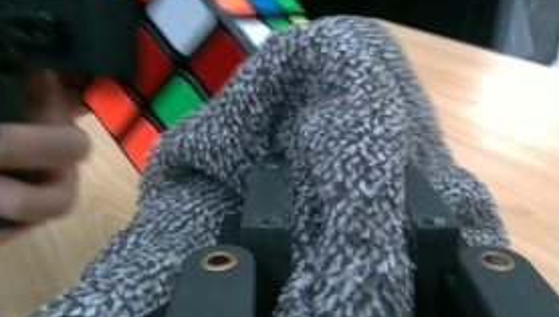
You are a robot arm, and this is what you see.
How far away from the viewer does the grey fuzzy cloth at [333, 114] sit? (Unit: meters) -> 0.085 m
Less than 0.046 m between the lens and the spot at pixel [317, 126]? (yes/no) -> No
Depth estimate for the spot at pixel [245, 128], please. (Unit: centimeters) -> 9.3 cm
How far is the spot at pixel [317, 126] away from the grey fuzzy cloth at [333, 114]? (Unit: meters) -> 0.004 m
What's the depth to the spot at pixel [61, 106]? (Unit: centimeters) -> 21.2 cm
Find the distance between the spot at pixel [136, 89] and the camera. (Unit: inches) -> 5.0 in
